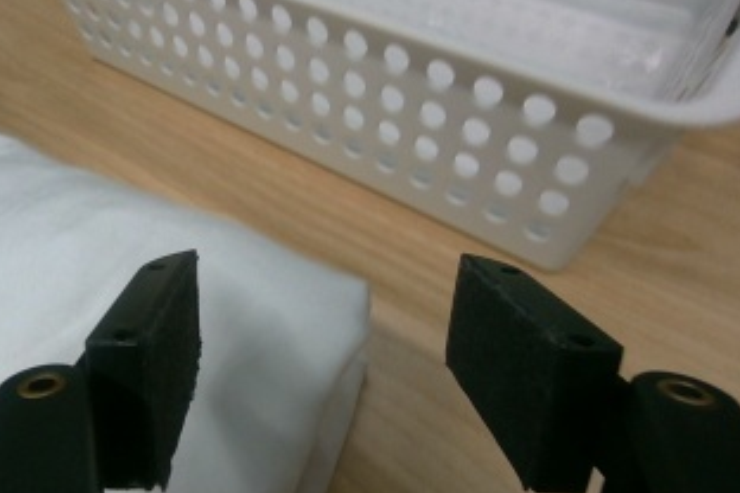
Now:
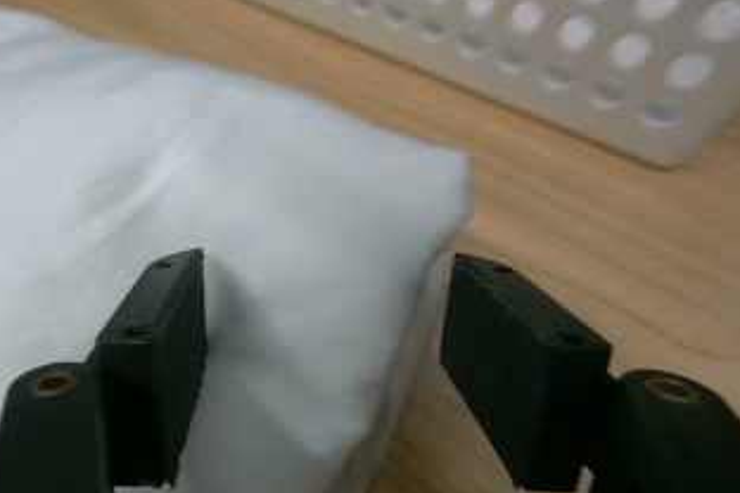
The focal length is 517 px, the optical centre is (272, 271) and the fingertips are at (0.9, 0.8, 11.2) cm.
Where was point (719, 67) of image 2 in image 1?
[574, 203]
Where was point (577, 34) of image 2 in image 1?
[466, 166]
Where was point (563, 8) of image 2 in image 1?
[453, 146]
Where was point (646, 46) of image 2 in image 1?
[518, 181]
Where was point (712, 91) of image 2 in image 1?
[573, 219]
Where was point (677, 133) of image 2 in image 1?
[554, 246]
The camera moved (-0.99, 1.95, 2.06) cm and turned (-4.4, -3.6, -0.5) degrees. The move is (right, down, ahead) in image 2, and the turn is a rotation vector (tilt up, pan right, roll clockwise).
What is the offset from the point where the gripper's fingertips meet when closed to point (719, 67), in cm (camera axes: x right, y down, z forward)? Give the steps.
Same point in image 1: (574, 203)
Lens distortion: small
With the camera's turn undone = (574, 203) rotated by (4.4, 3.6, 0.5) degrees = (625, 161)
Disparity in x = 625 - 719 = -94 px
Pixels from centre = 625 - 272 = 353 px
Depth = (focal length * move right - pixels from centre * move ahead) / disparity = (517 * (-0.99) - 353 * 2.06) / (-94) = (-511.83 - 727.18) / (-94) = -1239.01 / (-94) = 13.2 cm
Right of the camera = (x - centre x) * depth / focal length = (719 - 272) * 13.2 / 517 = 11.4 cm
Down from the camera = (y - centre y) * depth / focal length = (67 - 271) * 13.2 / 517 = -5.2 cm
Offset = (right, down, depth) - fingertips = (11.4, -5.2, 13.2) - (0.9, 0.8, 11.2) = (10.5, -6.0, 2.0) cm
Between the fingers? no
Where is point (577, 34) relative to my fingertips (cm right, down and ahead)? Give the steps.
Same point in image 1: (466, 166)
Lens distortion: small
With the camera's turn undone = (466, 166) rotated by (4.4, 3.6, 0.5) degrees = (509, 122)
Disparity in y = 122 - 34 = 88 px
Pixels from centre = 122 - 271 = -149 px
Depth = (focal length * move down - pixels from centre * move ahead) / disparity = (517 * 1.95 - (-149) * 2.06) / 88 = (1008.15 - (-306.94)) / 88 = 1315.09 / 88 = 14.9 cm
Right of the camera = (x - centre x) * depth / focal length = (577 - 272) * 14.9 / 517 = 8.8 cm
Down from the camera = (y - centre y) * depth / focal length = (34 - 271) * 14.9 / 517 = -6.8 cm
Offset = (right, down, depth) - fingertips = (8.8, -6.8, 14.9) - (0.9, 0.8, 11.2) = (7.9, -7.6, 3.7) cm
Between the fingers? no
